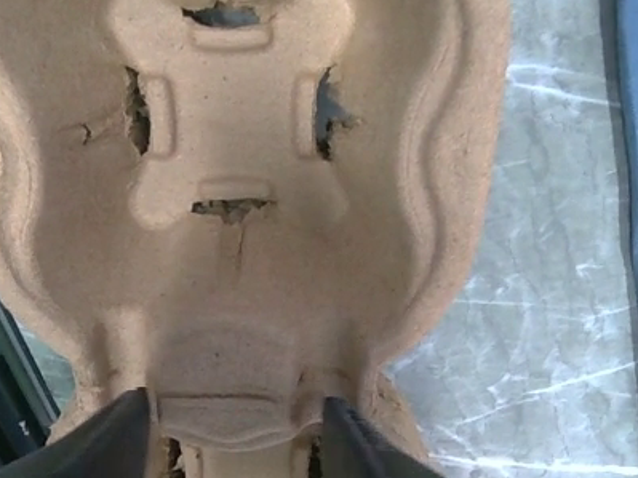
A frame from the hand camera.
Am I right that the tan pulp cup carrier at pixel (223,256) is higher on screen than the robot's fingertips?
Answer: Yes.
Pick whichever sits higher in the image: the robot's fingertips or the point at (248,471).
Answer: The robot's fingertips are higher in the image.
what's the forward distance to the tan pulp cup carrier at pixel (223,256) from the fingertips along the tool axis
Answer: 1.3 inches in the pointing direction.
